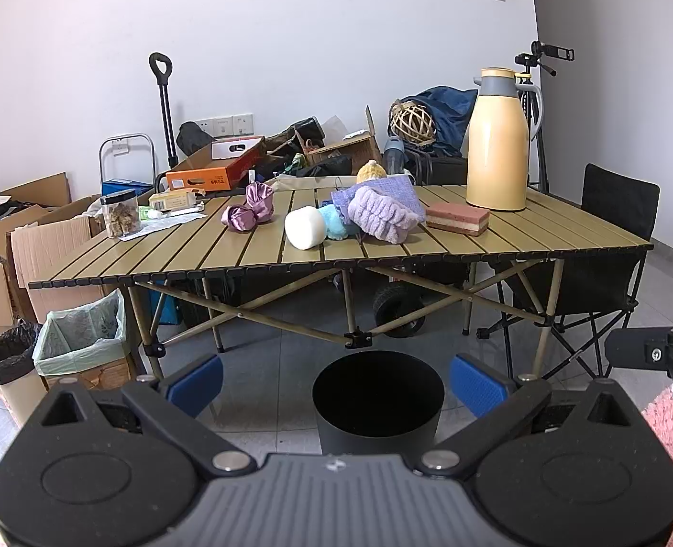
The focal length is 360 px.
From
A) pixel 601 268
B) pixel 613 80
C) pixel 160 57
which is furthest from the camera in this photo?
pixel 613 80

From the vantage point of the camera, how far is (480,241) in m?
0.542

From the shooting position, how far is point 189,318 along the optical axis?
123.2cm

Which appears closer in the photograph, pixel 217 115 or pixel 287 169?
pixel 287 169

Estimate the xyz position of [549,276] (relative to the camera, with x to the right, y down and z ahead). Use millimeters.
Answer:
(499, 10, 734)

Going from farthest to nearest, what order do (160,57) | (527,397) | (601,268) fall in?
(160,57), (601,268), (527,397)

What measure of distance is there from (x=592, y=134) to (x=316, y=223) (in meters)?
2.732

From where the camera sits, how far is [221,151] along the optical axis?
127.3 cm

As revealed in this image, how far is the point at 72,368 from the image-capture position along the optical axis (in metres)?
0.540

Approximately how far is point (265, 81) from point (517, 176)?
3.724ft

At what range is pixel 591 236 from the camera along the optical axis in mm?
557

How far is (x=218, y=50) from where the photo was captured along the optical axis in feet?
4.140

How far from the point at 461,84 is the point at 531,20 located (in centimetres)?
61.1

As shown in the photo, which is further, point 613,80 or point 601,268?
point 613,80

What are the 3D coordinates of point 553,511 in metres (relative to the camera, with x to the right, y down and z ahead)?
(0.035, 0.039, 0.040)

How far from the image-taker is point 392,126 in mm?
1370

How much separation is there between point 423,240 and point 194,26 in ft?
4.685

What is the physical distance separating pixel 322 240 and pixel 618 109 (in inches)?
107.90

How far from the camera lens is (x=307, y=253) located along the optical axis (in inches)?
20.48

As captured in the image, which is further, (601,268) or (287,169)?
(287,169)

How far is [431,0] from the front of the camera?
1.234 m

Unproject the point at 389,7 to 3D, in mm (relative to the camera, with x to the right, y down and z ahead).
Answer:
(231, -1168, 1245)

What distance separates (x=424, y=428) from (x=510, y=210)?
49.8 centimetres
